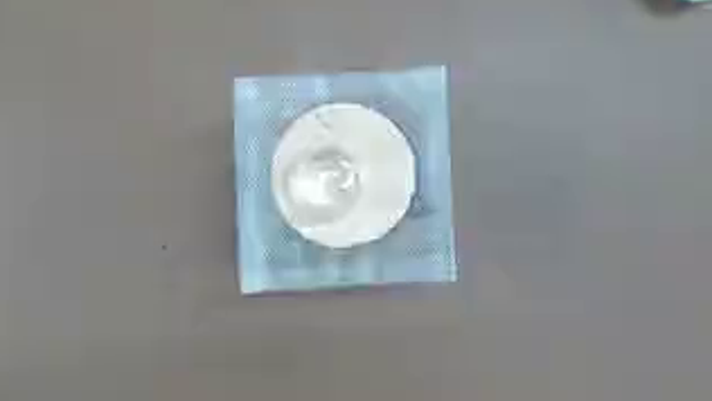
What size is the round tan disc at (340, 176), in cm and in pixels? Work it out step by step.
Real size ≈ 8.3 cm
Edges: (271, 176), (415, 176)
Size in pixels = 415 − 271 = 144 px
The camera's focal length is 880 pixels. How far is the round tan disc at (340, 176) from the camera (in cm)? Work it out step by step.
Depth = focal length × real size ÷ size in pixels = 880 × 8.3 ÷ 144 = 50.7 cm
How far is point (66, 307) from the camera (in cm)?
64.5
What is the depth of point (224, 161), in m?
0.636
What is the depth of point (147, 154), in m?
0.638
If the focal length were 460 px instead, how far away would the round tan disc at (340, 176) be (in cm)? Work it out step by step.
Depth = focal length × real size ÷ size in pixels = 460 × 8.3 ÷ 144 = 26.5 cm
